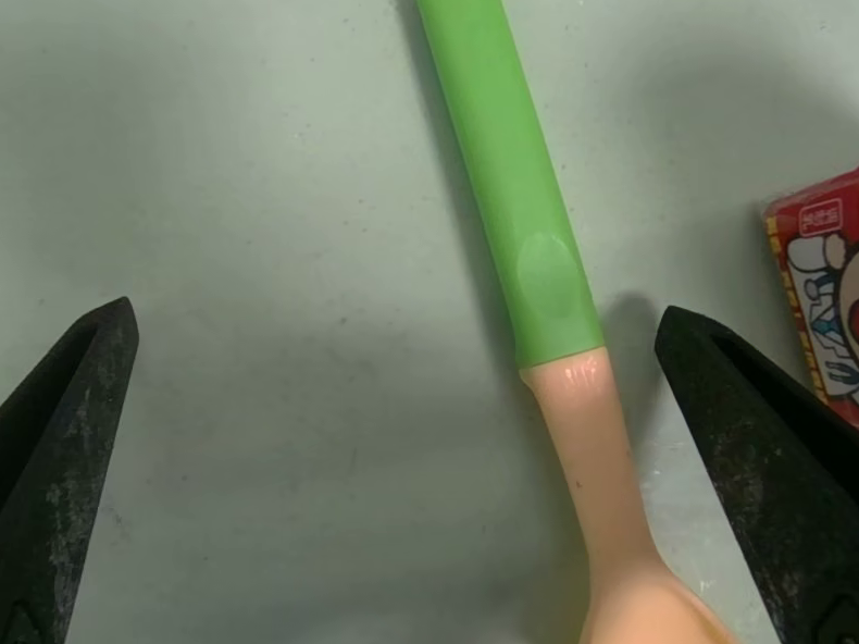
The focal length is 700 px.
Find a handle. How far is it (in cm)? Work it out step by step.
Location: (546, 290)
Edge pixels: (465, 162), (544, 140)
Size in pixels = √((544 − 465)² + (162 − 140)²) = 82 px
Physical size ≈ 1.4 cm
Distance = focal length × physical size / size in pixels = 700 × 1.4 / 82 = 12.0 cm
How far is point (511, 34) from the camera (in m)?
0.123
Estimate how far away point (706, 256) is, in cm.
13.2
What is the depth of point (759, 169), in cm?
13.2
